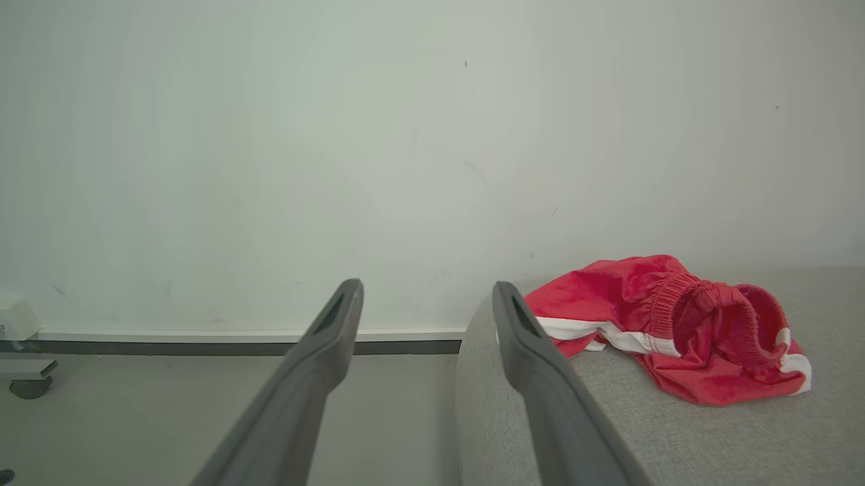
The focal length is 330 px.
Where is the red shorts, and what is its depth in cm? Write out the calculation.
Pixel: (649, 317)
Edges: (654, 381), (691, 275)
Size in pixels = sqrt((691 - 654)**2 + (381 - 275)**2) = 112 px
Actual size ~ 8.6 cm
Depth = focal length * actual size / size in pixels = 330 * 8.6 / 112 = 25.3 cm
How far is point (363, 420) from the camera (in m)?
0.630
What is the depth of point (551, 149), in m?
0.566
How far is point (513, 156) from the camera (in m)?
0.571
